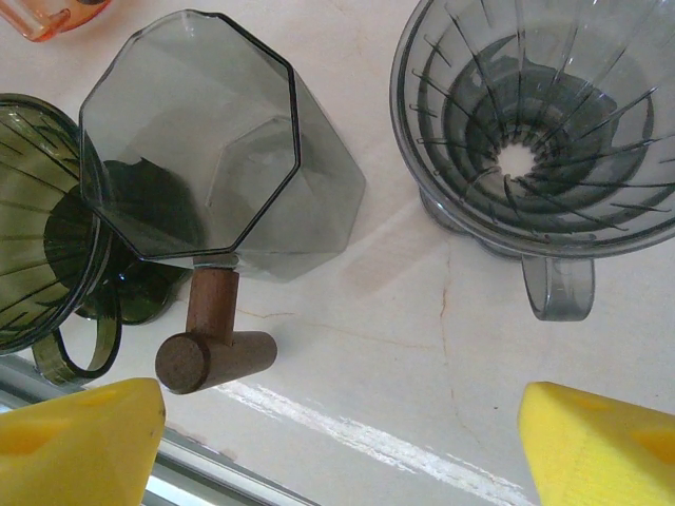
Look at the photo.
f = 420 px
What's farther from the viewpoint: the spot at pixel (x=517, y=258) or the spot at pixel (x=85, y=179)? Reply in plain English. Of the spot at pixel (x=517, y=258) and the spot at pixel (x=85, y=179), the more distant from the viewpoint is the spot at pixel (x=517, y=258).
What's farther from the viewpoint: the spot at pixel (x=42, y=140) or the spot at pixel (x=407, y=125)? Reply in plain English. Of the spot at pixel (x=42, y=140) and the spot at pixel (x=407, y=125), the more distant from the viewpoint is the spot at pixel (x=42, y=140).
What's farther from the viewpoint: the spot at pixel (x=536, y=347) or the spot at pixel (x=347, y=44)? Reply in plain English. Of the spot at pixel (x=536, y=347) and the spot at pixel (x=347, y=44), the more distant from the viewpoint is the spot at pixel (x=347, y=44).
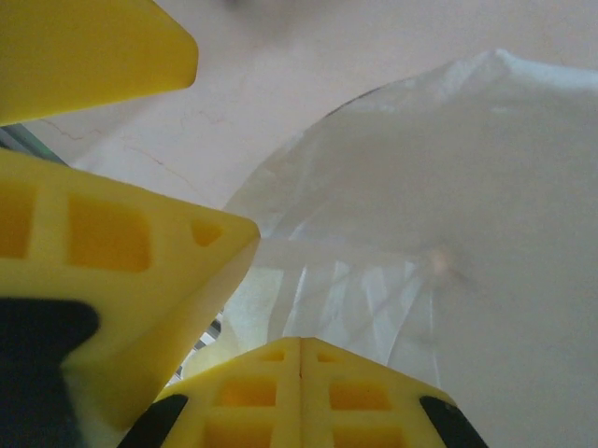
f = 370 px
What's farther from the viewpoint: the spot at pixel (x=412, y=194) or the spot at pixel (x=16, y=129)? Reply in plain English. Of the spot at pixel (x=412, y=194) and the spot at pixel (x=16, y=129), the more distant from the viewpoint is the spot at pixel (x=16, y=129).
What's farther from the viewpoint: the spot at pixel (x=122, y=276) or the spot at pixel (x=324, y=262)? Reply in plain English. Of the spot at pixel (x=122, y=276) and the spot at pixel (x=324, y=262), the more distant from the viewpoint is the spot at pixel (x=324, y=262).
